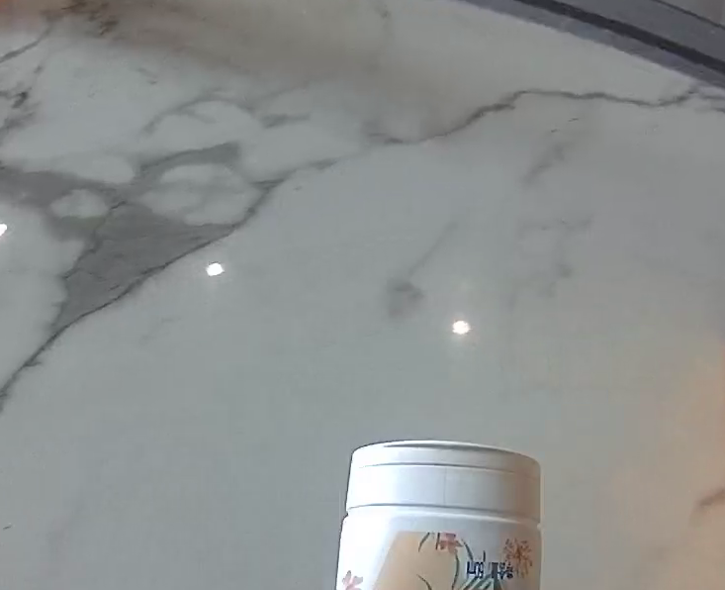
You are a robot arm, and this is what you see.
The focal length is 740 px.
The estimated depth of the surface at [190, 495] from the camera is 25.1cm.
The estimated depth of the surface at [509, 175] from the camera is 38.6cm.
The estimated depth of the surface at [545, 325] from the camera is 32.4cm.
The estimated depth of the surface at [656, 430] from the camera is 29.7cm.
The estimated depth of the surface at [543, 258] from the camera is 35.0cm.
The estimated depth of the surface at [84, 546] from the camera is 23.5cm.
